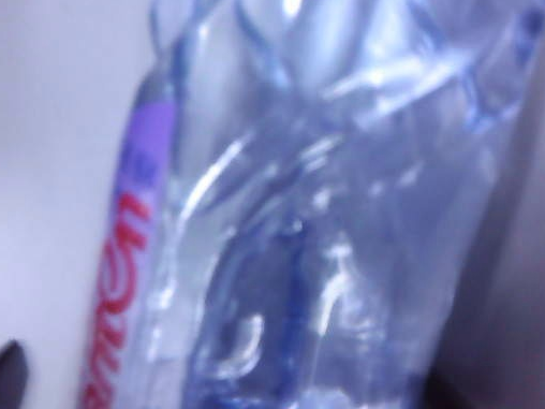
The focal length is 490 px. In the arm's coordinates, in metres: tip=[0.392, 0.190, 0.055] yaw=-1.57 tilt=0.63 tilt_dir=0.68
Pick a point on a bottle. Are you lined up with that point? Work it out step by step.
Bottle: pixel (329, 100)
Where the gripper would land if lowered straight down: (259, 299)
Error right in the image ≈ 0.018 m
Error up in the image ≈ 0.047 m
Image right, in the arm's axes = (cos(yaw), sin(yaw)) = (cos(-1.57), sin(-1.57)) = (0.001, -1.000)
Image up, in the arm's axes = (-sin(yaw), cos(yaw)) = (1.000, 0.001)
Move = error right × image right + error up × image up = 0.018 × (0.001, -1.000) + 0.047 × (1.000, 0.001) = (0.047, -0.018) m
New position = tip + move = (0.392, 0.190) + (0.047, -0.018) = (0.439, 0.172) m
Distance to move = √(0.047² + (-0.018)²) = 0.050 m
Lined up (within 0.02 m)? 0.050 ≥ 0.02, so no
